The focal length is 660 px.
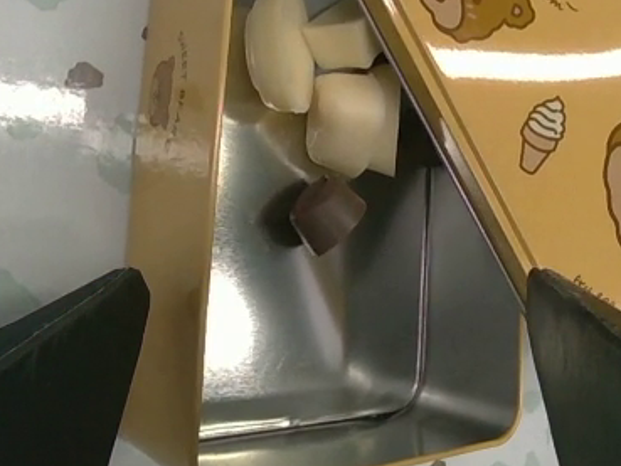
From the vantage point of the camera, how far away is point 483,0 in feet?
0.607

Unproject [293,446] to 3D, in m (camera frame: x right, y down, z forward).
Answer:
(-0.004, 0.062, 0.200)

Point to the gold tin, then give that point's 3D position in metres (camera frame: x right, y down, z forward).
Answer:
(177,189), at (-0.031, -0.011, 0.160)

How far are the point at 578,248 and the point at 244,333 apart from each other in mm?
105

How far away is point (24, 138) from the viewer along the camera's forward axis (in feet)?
0.564

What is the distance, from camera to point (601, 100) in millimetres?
195

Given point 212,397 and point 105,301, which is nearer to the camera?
point 105,301

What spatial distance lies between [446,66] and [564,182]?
0.168ft

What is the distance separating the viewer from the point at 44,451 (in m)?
0.109

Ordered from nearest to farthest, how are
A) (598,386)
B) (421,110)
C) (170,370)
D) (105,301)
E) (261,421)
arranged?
(598,386) < (105,301) < (170,370) < (421,110) < (261,421)

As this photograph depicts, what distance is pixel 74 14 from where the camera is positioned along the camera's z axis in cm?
17.7

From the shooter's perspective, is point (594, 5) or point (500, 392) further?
point (500, 392)

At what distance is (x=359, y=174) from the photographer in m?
0.215

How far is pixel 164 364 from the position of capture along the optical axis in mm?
159

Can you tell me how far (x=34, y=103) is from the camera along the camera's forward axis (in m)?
0.173

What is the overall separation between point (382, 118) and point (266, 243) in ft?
0.176

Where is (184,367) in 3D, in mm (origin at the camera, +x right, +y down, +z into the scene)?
(-27, 29, 150)

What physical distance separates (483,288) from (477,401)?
3.8cm

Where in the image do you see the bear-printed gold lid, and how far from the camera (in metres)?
[578,71], 0.192 metres
